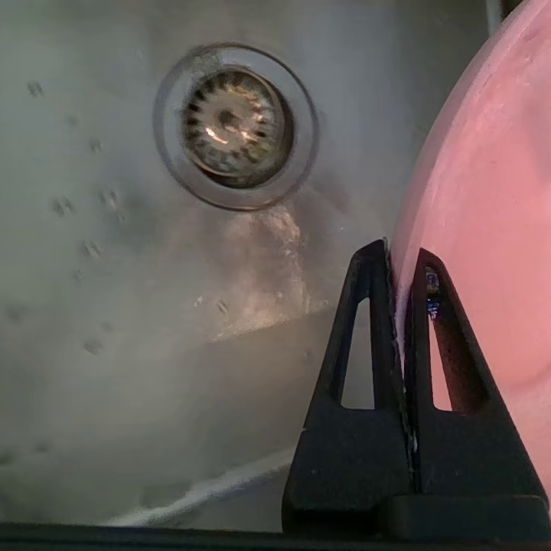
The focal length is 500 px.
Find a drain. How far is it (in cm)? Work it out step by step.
Pixel: (209, 142)
Endpoints: (180, 182), (290, 72)
Size in pixels = √((290 - 180)² + (182 - 72)²) = 156 px
Actual size ≈ 11.5 cm
Depth = focal length · actual size / size in pixels = 500 · 11.5 / 156 = 36.9 cm
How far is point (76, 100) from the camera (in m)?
0.309
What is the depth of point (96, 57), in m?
0.310
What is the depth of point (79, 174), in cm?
31.8
